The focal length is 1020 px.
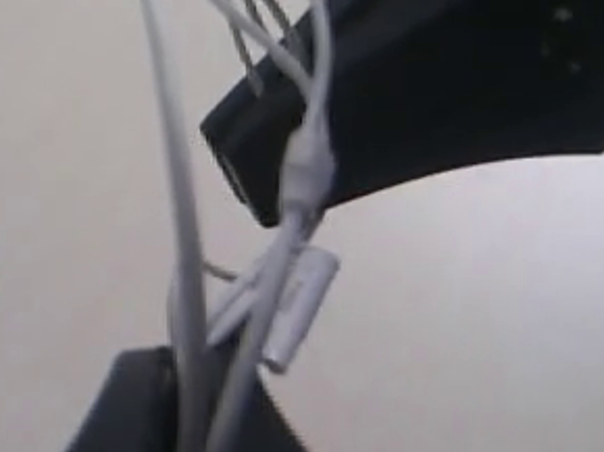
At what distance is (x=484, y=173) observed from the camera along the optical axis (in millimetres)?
661

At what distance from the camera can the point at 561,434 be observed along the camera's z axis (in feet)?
1.76

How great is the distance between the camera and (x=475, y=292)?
59.5cm

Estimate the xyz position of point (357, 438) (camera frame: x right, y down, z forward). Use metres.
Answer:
(0.026, 0.105, 0.528)

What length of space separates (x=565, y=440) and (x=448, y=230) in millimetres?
143

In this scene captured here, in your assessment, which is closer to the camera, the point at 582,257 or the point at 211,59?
the point at 582,257

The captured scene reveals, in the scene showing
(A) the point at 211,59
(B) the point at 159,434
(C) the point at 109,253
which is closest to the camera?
(B) the point at 159,434

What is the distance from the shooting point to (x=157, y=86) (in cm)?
68.9

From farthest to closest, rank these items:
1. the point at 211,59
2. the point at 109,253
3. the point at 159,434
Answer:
the point at 211,59 → the point at 109,253 → the point at 159,434

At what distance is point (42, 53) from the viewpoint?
0.73 meters

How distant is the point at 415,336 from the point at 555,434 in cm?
8.3

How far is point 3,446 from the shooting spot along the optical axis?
0.51 m

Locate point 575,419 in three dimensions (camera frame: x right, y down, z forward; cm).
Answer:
(13.3, 9.5, 54.2)

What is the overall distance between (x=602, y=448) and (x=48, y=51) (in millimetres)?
453

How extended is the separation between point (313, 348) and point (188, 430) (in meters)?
0.47

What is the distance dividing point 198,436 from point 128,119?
604 mm

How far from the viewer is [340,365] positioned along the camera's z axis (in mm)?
556

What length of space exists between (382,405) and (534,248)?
14.5cm

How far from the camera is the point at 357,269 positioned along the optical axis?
603mm

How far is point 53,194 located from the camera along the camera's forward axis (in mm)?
634

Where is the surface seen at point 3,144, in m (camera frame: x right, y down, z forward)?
(-0.199, -0.053, 0.664)

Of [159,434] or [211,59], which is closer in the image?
[159,434]
